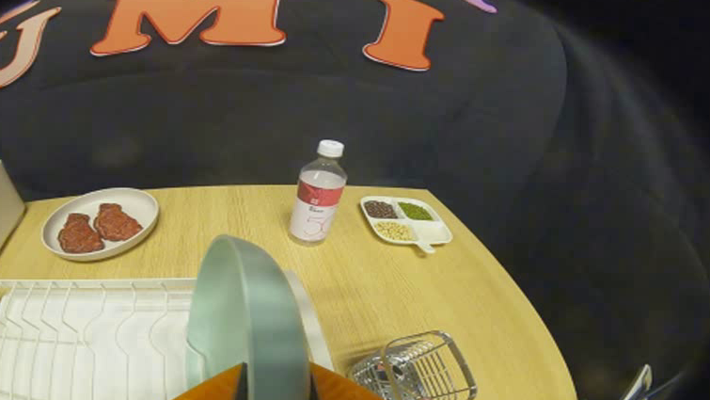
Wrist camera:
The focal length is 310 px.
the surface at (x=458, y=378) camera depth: 30 cm
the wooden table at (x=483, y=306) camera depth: 44 cm
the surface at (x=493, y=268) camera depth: 55 cm
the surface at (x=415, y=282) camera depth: 45 cm
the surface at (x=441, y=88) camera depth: 59 cm
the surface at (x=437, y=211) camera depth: 68 cm
